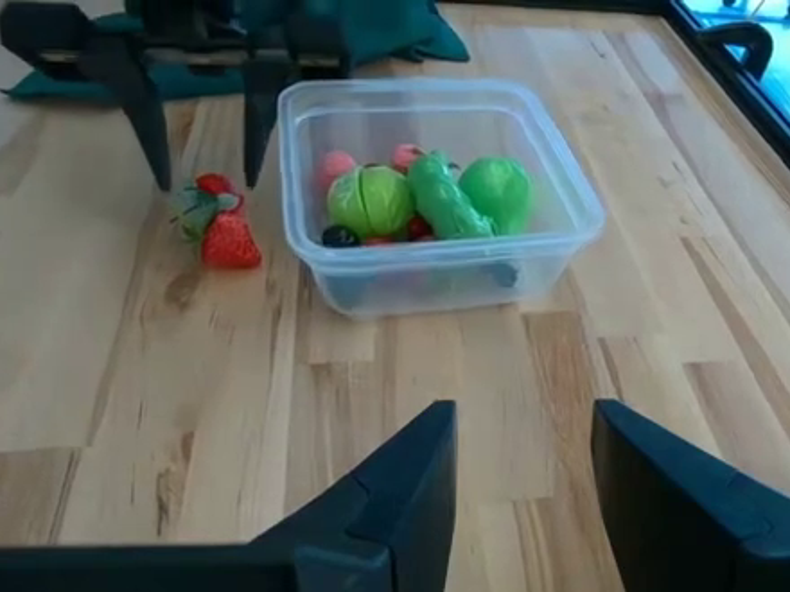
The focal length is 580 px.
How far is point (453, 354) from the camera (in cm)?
32.6
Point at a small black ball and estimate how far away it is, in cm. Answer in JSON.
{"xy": [336, 232], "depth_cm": 34.8}
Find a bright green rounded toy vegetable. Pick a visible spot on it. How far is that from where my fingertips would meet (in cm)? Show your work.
Where the fingertips would meet: pixel (534, 424), depth ≈ 10.9 cm
Bright green rounded toy vegetable: pixel (368, 194), depth ≈ 34.5 cm
Forward = object depth - fingertip depth = 34.5 - 10.9 = 23.6 cm
Right of the fingertips ≈ -7.5 cm
Down from the fingertips ≈ -9.6 cm
Distance = √(forward² + right² + down²) = √(23.6² + (-7.5)² + (-9.6)²) = 26.6 cm
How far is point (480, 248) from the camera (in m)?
0.295
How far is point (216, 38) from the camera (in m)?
0.332
